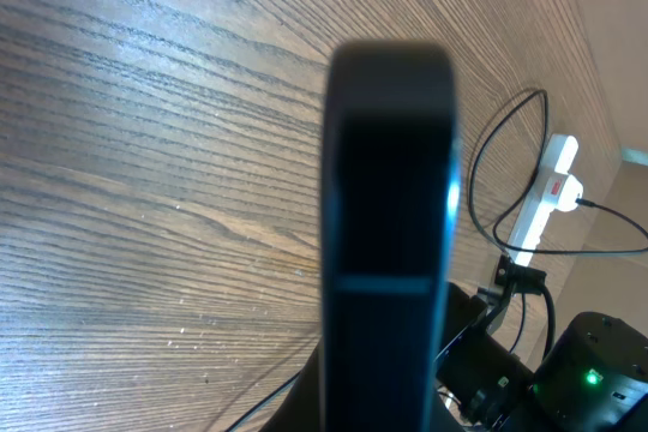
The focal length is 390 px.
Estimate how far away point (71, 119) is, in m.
0.181
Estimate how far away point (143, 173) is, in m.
0.210
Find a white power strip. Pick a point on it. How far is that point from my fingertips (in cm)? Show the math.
Where the fingertips would meet: at (349, 354), depth ≈ 9.5 cm
White power strip: at (553, 193), depth ≈ 54.1 cm
Forward = object depth − fingertip depth = 54.1 − 9.5 = 44.6 cm
Right of the fingertips ≈ 28.0 cm
Down from the fingertips ≈ -6.6 cm
Distance = √(forward² + right² + down²) = √(44.6² + 28.0² + (-6.6)²) = 53.1 cm
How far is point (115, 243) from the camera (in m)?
0.213
